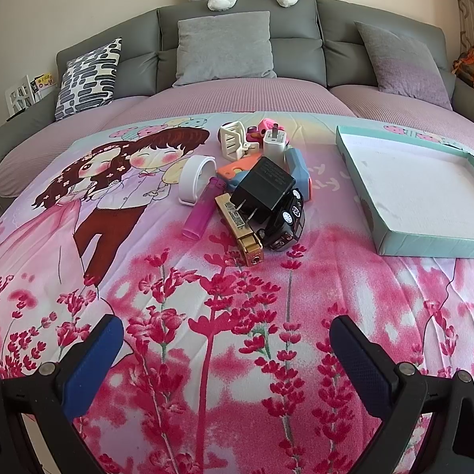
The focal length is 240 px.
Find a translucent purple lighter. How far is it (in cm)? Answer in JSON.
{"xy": [198, 220], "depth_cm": 23.2}
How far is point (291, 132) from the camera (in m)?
0.37
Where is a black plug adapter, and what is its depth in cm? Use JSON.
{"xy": [266, 184], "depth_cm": 21.0}
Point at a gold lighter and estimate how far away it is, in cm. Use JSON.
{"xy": [249, 243], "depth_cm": 19.6}
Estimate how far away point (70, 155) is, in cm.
42.7
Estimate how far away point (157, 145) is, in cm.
37.7
